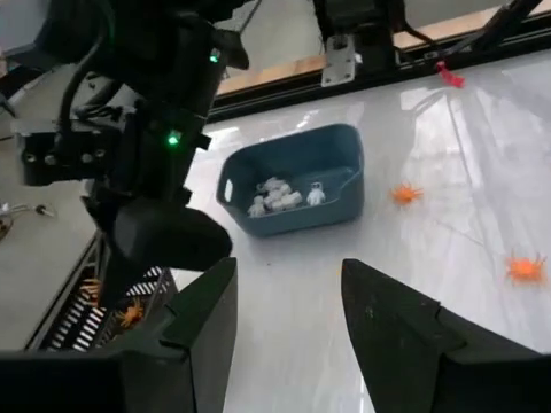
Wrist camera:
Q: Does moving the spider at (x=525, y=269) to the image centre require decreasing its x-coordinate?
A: Yes.
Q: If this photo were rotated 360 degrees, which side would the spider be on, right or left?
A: Right.
